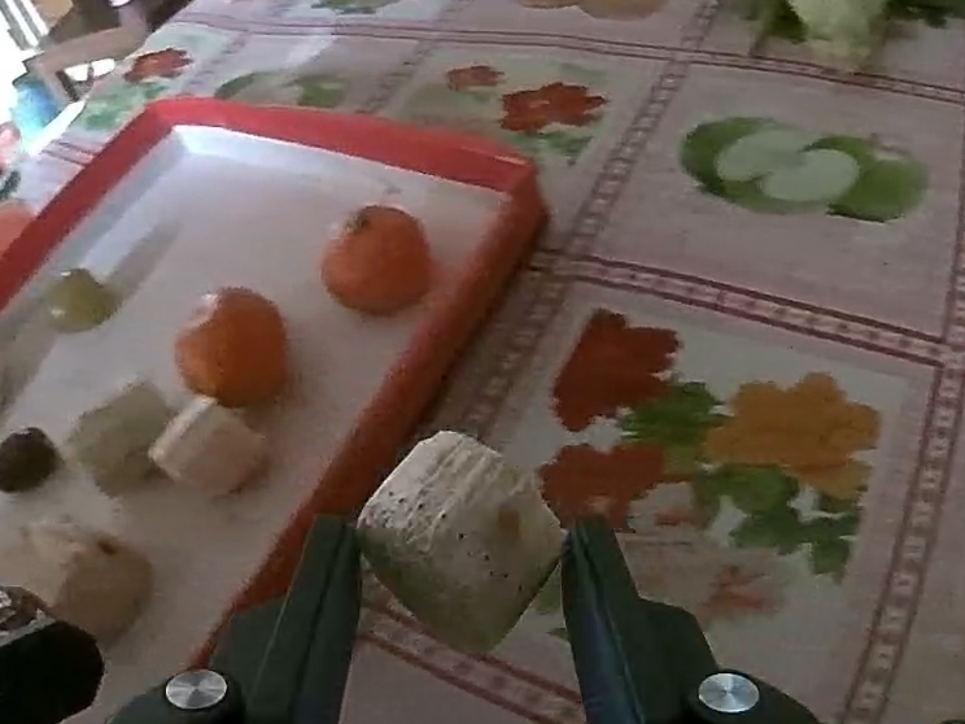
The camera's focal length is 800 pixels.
Q: Scanning the image right to left, which of the pale fruit chunk at pixel (x=459, y=532) or the white chunk at pixel (x=208, y=444) would the arm reach last?
A: The white chunk.
Q: In image terms, which way, right or left, should the gripper shift to go from the pale fruit chunk at pixel (x=459, y=532) over to the white chunk at pixel (x=208, y=444)?
A: Left.
